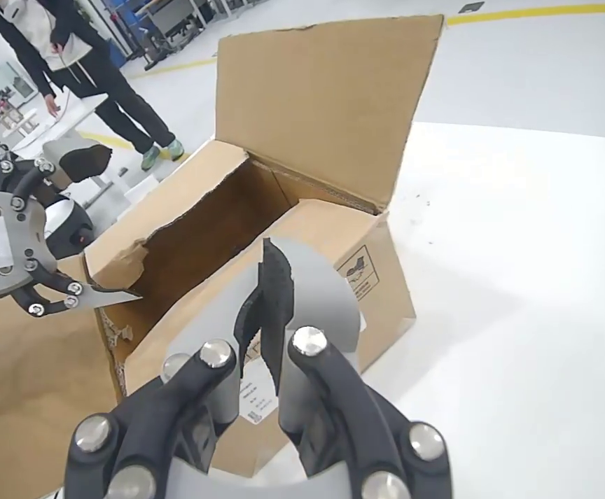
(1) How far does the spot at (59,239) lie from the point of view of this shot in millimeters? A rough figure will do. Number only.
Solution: 1922
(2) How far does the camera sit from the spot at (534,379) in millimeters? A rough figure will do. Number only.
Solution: 282
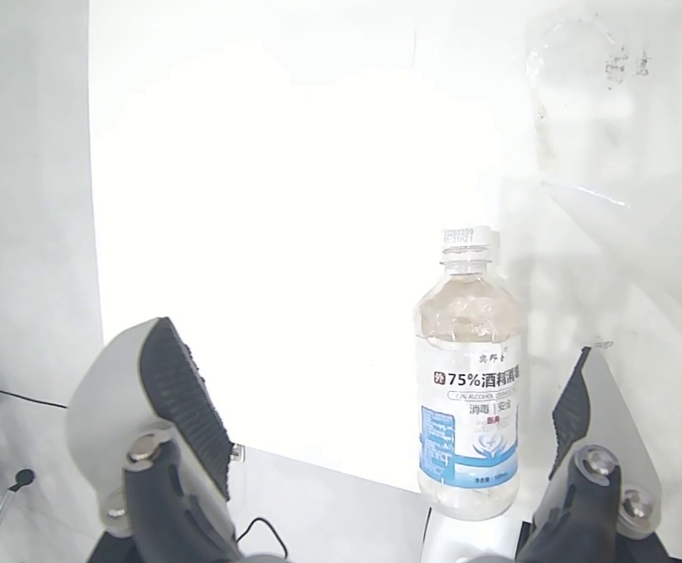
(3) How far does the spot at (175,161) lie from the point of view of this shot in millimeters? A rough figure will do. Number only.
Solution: 342
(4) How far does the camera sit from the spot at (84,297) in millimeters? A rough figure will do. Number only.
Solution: 1276
